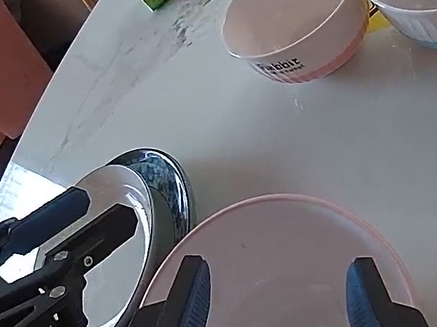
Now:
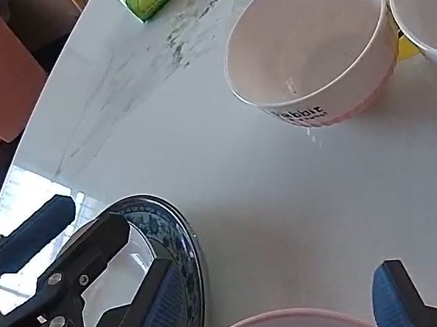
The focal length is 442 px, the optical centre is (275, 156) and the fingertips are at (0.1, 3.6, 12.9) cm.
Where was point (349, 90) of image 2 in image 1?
[322, 45]
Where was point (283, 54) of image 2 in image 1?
[272, 26]
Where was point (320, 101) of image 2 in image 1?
[297, 53]
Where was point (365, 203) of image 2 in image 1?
[335, 148]
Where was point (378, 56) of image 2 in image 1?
[348, 19]
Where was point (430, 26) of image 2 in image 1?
out of view
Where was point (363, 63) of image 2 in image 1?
[334, 21]
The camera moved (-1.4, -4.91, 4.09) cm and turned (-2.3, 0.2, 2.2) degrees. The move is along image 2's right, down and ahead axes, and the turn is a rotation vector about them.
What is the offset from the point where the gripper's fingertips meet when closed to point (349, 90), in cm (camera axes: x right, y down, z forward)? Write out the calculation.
In image 1: (322, 45)
Lens distortion: small
Without the rotation = (322, 45) rotated by (2.3, -0.2, -2.2) degrees = (316, 24)
Parallax in y = 24 - 90 = -66 px
Pixels from centre = 24 - 156 = -132 px
Depth = (focal length × move down - pixels from centre × move ahead) / parallax = (442 × (-4.91) - (-132) × 4.09) / (-66) = (-2170.22 - (-539.88)) / (-66) = -1630.34 / (-66) = 24.7 cm
Right of the camera = (x - centre x) × depth / focal length = (349 - 275) × 24.7 / 442 = 4.1 cm
Down from the camera = (y - centre y) × depth / focal length = (90 - 156) × 24.7 / 442 = -3.7 cm
From the fingertips = (right, down, depth) - fingertips = (4.1, -3.7, 24.7) - (0.1, 3.6, 12.9) = (4.0, -7.3, 11.8) cm
Is that point where the fingertips would close? no
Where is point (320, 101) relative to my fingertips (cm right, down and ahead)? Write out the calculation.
In image 1: (297, 53)
Lens distortion: small
Without the rotation = (297, 53) rotated by (2.3, -0.2, -2.2) degrees = (291, 33)
Parallax in y = 33 - 101 = -68 px
Pixels from centre = 33 - 156 = -123 px
Depth = (focal length × move down - pixels from centre × move ahead) / parallax = (442 × (-4.91) - (-123) × 4.09) / (-68) = (-2170.22 - (-503.07)) / (-68) = -1667.15 / (-68) = 24.5 cm
Right of the camera = (x - centre x) × depth / focal length = (320 - 275) × 24.5 / 442 = 2.5 cm
Down from the camera = (y - centre y) × depth / focal length = (101 - 156) × 24.5 / 442 = -3.0 cm
From the fingertips = (right, down, depth) - fingertips = (2.5, -3.0, 24.5) - (0.1, 3.6, 12.9) = (2.4, -6.6, 11.6) cm
Is that point where the fingertips would close? no
